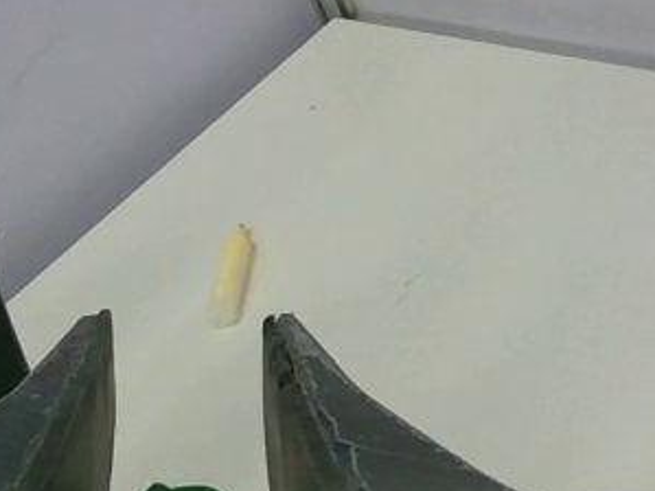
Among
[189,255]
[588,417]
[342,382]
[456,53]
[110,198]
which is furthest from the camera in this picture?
[110,198]

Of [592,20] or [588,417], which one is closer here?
[588,417]

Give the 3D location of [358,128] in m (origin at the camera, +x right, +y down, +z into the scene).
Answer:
(0.023, -0.098, 0.802)

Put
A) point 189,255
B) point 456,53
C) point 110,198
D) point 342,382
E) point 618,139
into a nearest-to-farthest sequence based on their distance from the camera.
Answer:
point 342,382 → point 618,139 → point 189,255 → point 456,53 → point 110,198

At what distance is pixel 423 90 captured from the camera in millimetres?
807

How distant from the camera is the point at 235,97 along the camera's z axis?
0.963 m

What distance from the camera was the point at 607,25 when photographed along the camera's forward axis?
2.501ft

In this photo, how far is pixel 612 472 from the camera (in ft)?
1.631

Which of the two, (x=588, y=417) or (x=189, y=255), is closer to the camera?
(x=588, y=417)

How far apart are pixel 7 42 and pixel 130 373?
317 millimetres

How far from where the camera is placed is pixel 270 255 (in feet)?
2.372

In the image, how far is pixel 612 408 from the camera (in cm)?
52.4

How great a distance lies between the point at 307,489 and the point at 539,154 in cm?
63.3

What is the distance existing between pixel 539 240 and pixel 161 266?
0.990ft

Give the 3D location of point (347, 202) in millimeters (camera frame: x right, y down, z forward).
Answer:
(13, -33, 736)

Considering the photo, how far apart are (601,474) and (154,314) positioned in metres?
0.356

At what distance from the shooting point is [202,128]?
37.29 inches

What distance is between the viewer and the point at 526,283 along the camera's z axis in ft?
2.003

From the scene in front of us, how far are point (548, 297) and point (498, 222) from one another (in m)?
0.080

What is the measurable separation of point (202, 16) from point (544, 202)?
411 mm

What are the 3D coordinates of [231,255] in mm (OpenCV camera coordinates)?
(-76, 7, 728)

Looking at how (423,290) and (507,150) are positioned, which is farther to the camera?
(507,150)

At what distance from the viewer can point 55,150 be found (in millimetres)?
849
